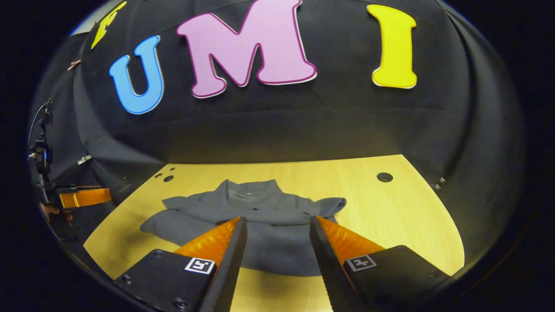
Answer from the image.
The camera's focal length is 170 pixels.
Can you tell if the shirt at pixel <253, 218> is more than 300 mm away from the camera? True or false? True
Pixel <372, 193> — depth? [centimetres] Somewhere near 41.2 cm.
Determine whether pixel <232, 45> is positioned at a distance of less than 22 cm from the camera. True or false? False
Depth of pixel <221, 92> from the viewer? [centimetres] Estimated at 43.6 cm.
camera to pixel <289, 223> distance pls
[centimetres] Pixel <289, 223> sits about 35.9 cm away.
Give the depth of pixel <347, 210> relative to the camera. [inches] That's 14.9 in.
